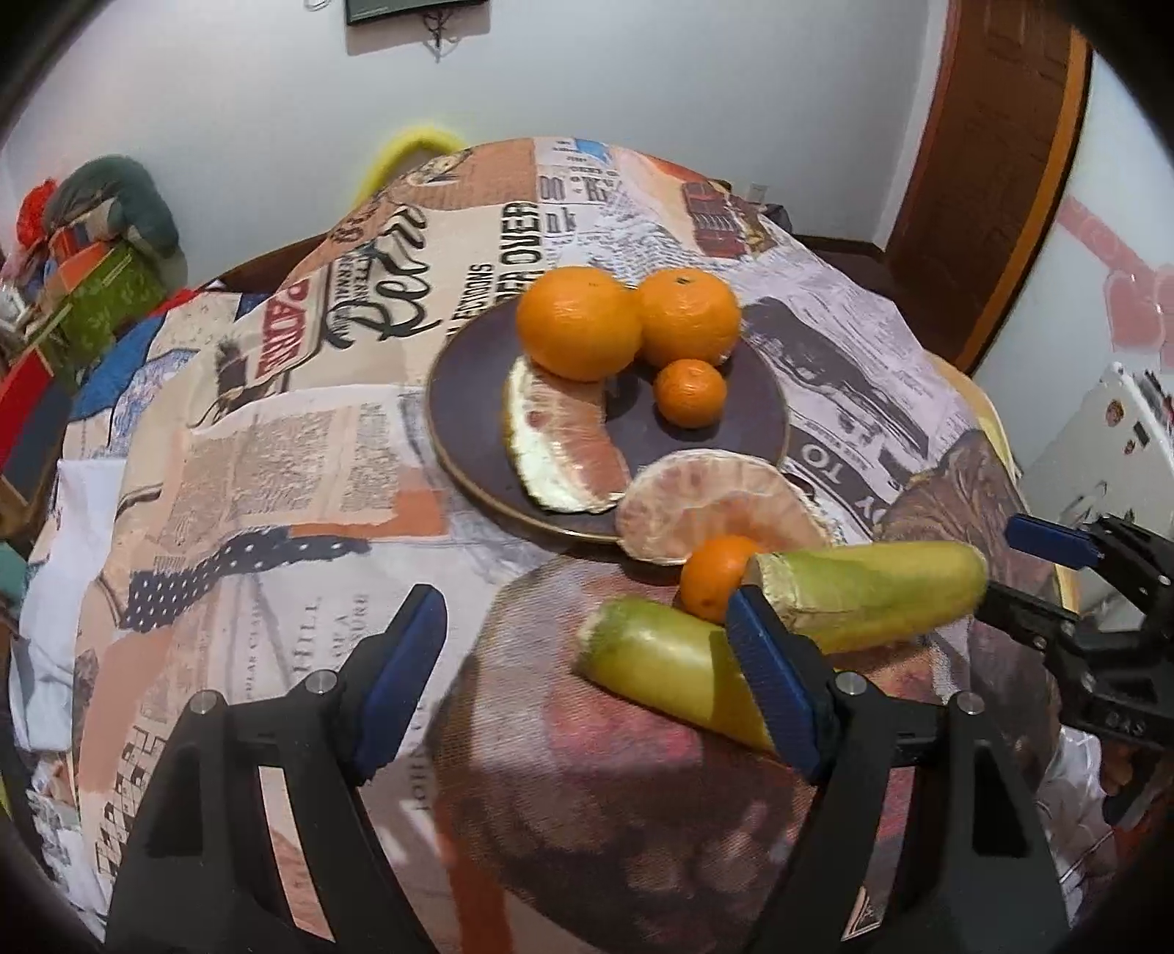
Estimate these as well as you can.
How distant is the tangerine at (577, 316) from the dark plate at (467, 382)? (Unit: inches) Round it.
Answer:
Approximately 3in.
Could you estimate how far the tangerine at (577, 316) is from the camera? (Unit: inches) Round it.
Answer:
Approximately 8in.
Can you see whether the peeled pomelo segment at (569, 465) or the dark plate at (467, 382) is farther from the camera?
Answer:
The dark plate.
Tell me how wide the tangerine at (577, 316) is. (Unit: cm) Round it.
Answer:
Approximately 6cm.
